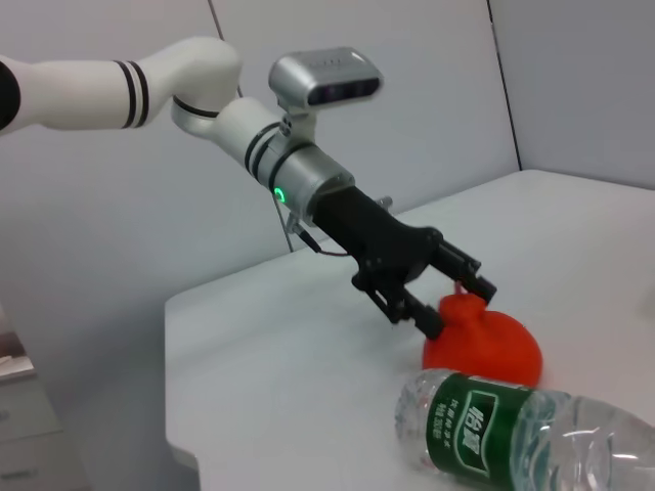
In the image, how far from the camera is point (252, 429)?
1.670 ft

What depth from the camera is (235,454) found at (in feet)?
1.575

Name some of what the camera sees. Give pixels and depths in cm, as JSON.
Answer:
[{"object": "orange", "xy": [490, 351], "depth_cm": 43.7}]

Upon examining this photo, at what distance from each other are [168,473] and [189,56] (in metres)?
0.696

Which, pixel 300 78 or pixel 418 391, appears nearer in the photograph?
pixel 418 391

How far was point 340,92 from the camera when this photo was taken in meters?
0.477

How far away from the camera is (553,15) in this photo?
0.818m

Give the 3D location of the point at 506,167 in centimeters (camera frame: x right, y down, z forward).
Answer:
(28.0, -13.0, 101.5)

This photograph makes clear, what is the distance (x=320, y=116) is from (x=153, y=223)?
0.943 ft

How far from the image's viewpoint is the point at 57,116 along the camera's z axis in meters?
0.492

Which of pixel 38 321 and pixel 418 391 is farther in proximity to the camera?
pixel 38 321

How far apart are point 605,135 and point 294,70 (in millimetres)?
514

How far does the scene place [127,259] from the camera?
885mm

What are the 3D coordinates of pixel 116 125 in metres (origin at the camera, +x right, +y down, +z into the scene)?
(-0.186, -0.104, 0.533)

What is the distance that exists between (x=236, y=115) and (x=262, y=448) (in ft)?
0.934

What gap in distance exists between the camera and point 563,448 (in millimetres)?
315

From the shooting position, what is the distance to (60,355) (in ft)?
2.939

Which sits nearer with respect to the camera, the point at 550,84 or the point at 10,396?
the point at 550,84
